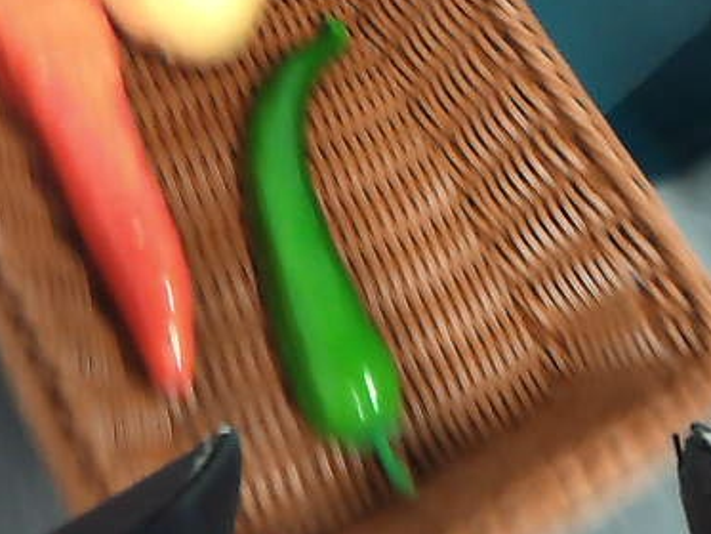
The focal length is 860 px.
<question>Distance, please: fingertips to the wicker basket near (584, 319). Measure in cm. Don't use digits.</question>
<answer>Eighteen centimetres</answer>
<question>Distance, please: fingertips to the carrot near (90, 147). Measure in cm. Don't use digits.</question>
<answer>Nineteen centimetres</answer>
<question>Distance, please: fingertips to the green pepper near (313, 271). Measure in cm. Don't use digits.</question>
<answer>Fifteen centimetres</answer>
